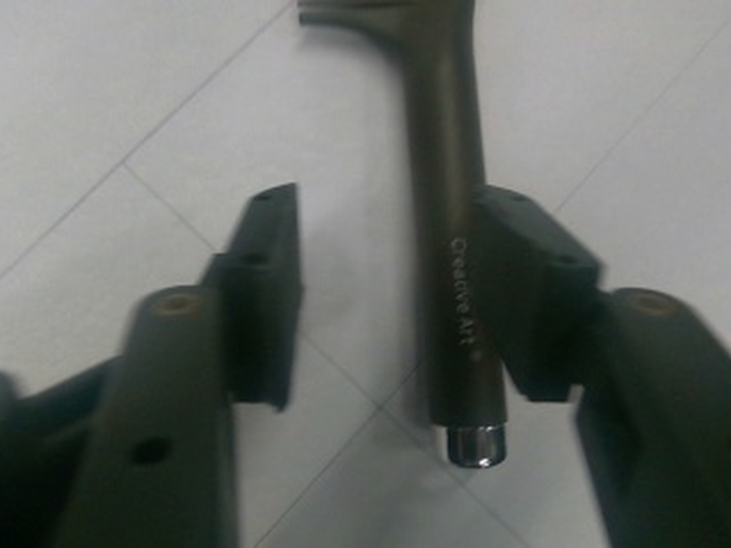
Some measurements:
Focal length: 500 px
Say the depth of the comb located at (458, 275). Measure in mm. Leave out the unit.
Answer: 112
Depth reading at the spot at (474, 92)? Measure in mm. Leave out the unit.
Answer: 128
Distance of the spot at (272, 494) from the lens? Measure in mm. Leave out the unit.
Answer: 128
In this photo, does the spot at (60, 186) lie less than 200 mm from the point the shot was taken from? Write 1 for yes and 0 for no.
Answer: 1
